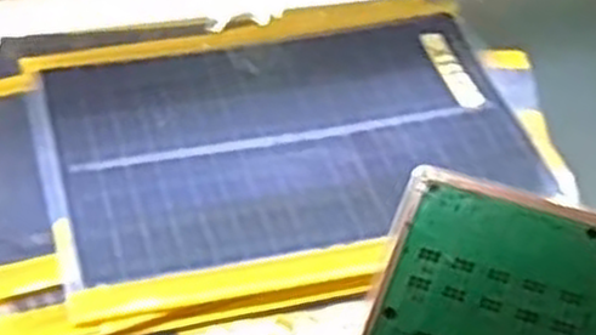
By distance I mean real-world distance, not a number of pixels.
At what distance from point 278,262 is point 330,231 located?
0.212ft

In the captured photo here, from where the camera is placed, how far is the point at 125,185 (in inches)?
32.58

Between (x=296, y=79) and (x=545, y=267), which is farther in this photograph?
(x=296, y=79)

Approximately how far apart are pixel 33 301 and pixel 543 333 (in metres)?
0.39

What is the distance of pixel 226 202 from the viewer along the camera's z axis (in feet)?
2.72

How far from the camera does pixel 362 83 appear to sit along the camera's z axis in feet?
3.16

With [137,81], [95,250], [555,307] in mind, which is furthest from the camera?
[137,81]

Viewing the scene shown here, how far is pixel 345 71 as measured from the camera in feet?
3.19

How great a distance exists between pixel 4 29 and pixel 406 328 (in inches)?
12.44

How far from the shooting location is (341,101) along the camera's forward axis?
0.94 metres

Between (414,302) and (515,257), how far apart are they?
7.5 centimetres

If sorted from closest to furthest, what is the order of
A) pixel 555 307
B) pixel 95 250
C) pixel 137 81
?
pixel 555 307
pixel 95 250
pixel 137 81

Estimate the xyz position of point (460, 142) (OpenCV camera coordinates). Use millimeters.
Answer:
(152, -22, 910)

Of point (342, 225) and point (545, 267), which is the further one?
point (342, 225)

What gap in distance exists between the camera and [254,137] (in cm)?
88.8

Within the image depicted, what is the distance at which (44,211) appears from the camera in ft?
2.57

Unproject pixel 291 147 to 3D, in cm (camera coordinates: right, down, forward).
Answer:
(-0.7, -1.8, 88.5)

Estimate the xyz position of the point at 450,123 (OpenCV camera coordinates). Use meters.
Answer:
(0.146, -0.042, 0.932)

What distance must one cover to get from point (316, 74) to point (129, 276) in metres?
0.31

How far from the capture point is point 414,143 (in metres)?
0.91

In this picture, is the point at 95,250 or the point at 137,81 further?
the point at 137,81

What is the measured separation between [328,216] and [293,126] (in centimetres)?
10.9

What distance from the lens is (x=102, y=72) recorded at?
0.92m
